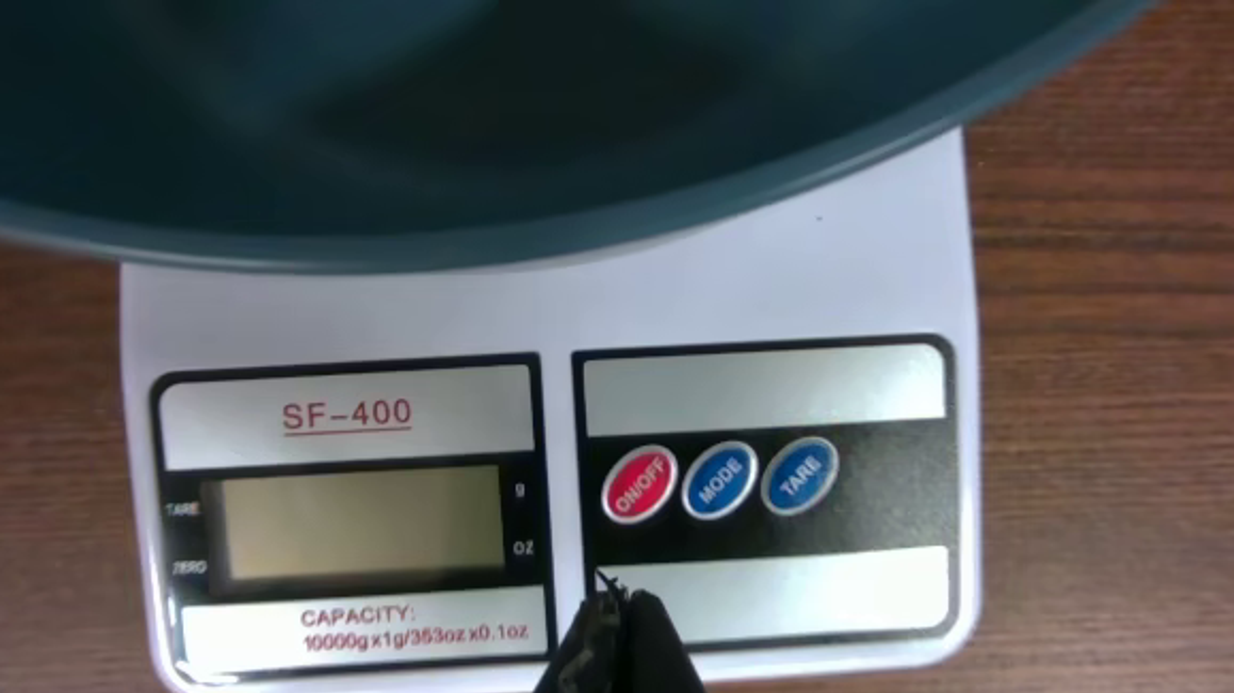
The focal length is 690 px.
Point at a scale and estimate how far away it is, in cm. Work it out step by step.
Pixel: (670, 412)
Edges: (133, 472), (976, 395)
Apparent size = sqrt((976 - 133)**2 + (472 - 395)**2) = 847 px
Actual size ~ 15.1 cm
Depth = focal length * actual size / apparent size = 690 * 15.1 / 847 = 12.3 cm
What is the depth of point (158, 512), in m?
0.12
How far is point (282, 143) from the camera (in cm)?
10.4
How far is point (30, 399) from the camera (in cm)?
14.2
